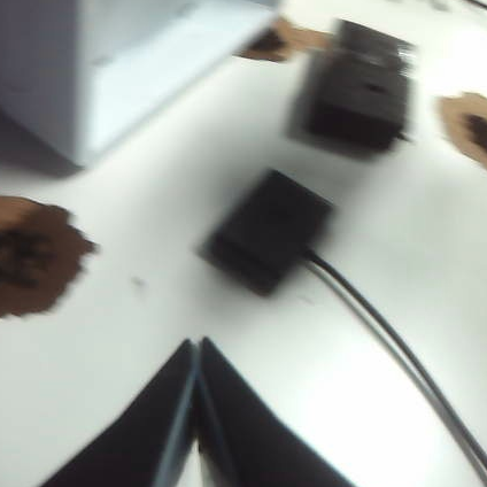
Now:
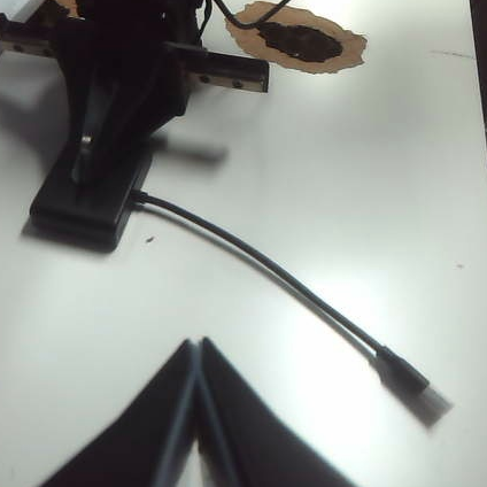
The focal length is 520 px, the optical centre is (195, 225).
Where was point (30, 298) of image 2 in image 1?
[189, 317]
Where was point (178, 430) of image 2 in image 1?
on the gripper
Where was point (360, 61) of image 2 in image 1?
out of view
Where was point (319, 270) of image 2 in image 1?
[471, 397]
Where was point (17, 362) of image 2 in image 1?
hidden
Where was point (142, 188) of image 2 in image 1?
[315, 248]
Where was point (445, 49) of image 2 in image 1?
out of view
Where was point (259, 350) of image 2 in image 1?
[391, 456]
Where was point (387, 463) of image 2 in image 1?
out of view
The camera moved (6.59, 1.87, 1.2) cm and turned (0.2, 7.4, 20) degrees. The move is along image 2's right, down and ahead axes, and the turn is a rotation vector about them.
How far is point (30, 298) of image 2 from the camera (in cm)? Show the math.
Same point in image 1: (189, 317)
Lens distortion: small
Without the rotation = (189, 317) rotated by (-0.2, -7.4, -20) degrees = (155, 328)
Shift in x = 155 − 30 = 125 px
Pixels from centre = 155 − 195 = -40 px
Depth = (focal length × move right − pixels from centre × move ahead) / shift = (520 × 6.59 − (-40) × 1.2) / 125 = (3426.8 − (-48)) / 125 = 3474.8 / 125 = 27.8 cm
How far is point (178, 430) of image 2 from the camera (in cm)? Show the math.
Same point in image 1: it moves with the camera, so can't triangulate
Estimated depth ≈ 7.5 cm
